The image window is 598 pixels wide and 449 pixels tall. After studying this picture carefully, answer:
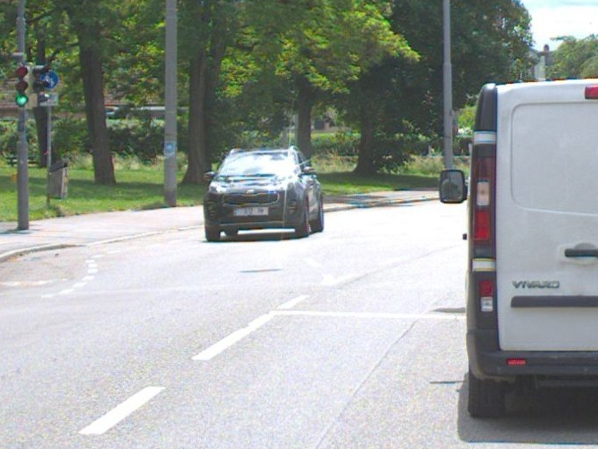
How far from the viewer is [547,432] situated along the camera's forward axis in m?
16.7

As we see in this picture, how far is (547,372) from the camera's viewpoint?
1611 centimetres

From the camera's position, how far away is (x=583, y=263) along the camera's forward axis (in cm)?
1601

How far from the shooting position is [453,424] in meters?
16.8

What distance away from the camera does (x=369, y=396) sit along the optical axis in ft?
61.1

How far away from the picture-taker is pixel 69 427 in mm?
16434

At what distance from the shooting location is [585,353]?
16113mm

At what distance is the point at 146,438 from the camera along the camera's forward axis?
15868mm
